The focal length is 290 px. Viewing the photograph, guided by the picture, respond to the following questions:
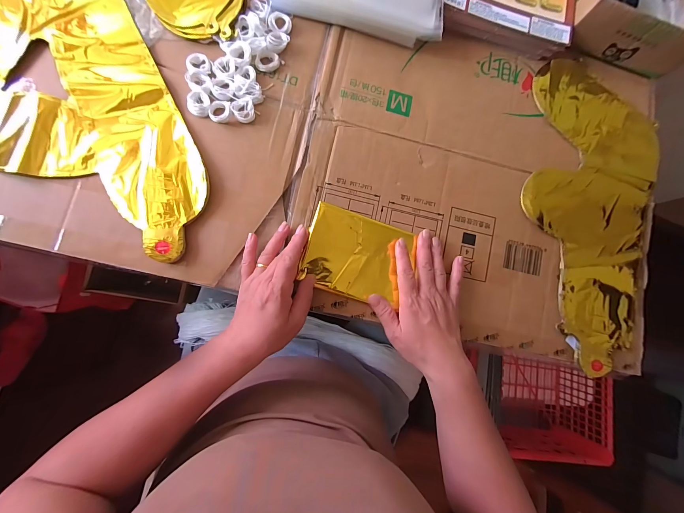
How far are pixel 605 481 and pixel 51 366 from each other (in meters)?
2.566

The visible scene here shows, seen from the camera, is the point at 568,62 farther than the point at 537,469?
No

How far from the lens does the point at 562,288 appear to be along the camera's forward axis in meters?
0.402

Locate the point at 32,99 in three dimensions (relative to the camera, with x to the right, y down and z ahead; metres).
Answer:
(-0.366, -0.186, 0.342)

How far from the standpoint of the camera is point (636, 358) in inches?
16.19

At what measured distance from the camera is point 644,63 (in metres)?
0.442

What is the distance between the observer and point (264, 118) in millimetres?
371

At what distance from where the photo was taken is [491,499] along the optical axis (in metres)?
0.305

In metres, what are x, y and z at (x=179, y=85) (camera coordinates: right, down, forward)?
(-0.200, -0.210, 0.356)

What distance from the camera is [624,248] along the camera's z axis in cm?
41.5

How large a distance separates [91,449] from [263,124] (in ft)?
1.244

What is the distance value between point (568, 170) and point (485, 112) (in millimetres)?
146

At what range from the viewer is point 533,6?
413 mm

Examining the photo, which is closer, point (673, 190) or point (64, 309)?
point (64, 309)

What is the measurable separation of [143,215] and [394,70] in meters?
0.377

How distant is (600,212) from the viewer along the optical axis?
0.412 meters

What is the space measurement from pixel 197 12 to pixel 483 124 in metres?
0.406

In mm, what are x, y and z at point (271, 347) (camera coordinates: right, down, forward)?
(-75, 97, 307)

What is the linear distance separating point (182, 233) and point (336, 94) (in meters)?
0.266

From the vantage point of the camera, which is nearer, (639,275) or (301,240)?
(301,240)

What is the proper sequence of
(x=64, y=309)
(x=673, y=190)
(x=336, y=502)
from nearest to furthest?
1. (x=336, y=502)
2. (x=64, y=309)
3. (x=673, y=190)

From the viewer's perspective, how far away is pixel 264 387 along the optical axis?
0.381 metres

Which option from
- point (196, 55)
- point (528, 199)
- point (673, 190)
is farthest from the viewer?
point (673, 190)
